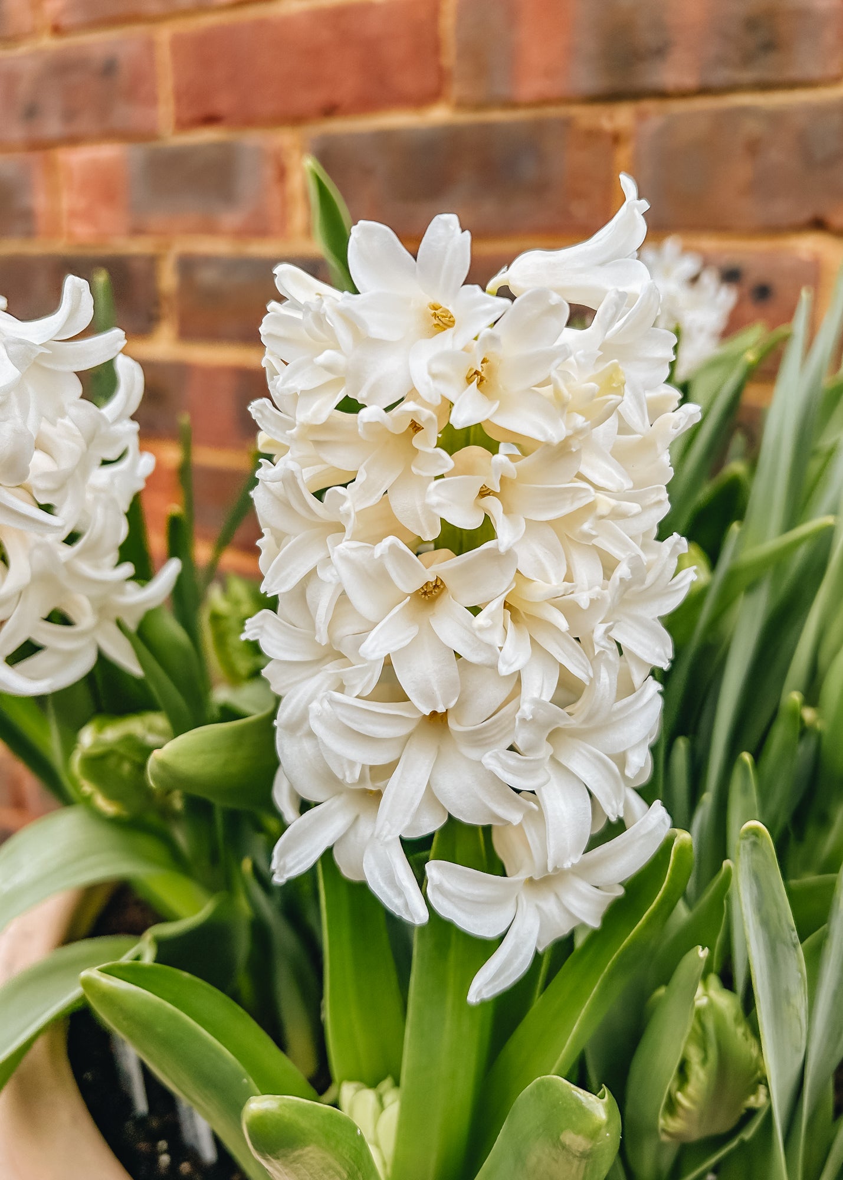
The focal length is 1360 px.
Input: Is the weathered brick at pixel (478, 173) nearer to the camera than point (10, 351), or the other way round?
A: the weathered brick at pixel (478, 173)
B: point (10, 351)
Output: B
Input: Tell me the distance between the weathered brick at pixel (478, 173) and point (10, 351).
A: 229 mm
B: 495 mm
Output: B
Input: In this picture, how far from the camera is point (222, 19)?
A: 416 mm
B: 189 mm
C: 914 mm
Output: C
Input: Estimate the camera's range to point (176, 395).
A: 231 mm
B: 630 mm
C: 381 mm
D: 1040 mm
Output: D
